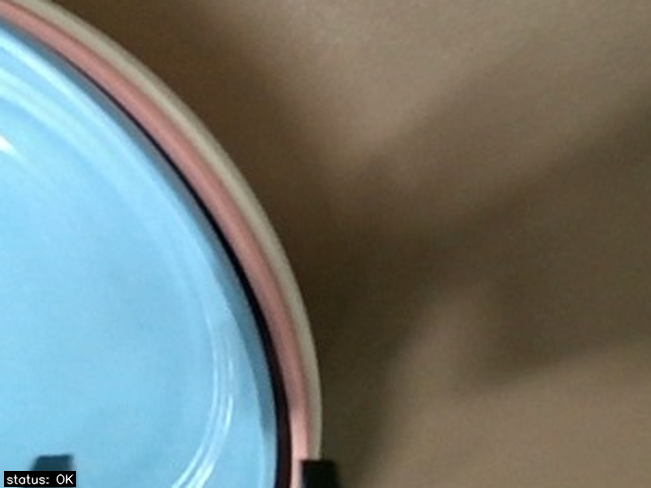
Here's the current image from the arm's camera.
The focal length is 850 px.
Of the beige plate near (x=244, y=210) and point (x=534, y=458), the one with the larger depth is point (x=534, y=458).
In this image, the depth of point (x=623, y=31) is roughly 161mm.
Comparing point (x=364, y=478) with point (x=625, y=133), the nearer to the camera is point (x=625, y=133).
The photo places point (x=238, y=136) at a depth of 194mm.
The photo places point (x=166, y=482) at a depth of 209mm.
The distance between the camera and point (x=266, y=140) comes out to 192mm.
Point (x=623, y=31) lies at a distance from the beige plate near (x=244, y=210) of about 79mm.
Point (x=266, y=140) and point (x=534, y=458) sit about 100mm from each other.
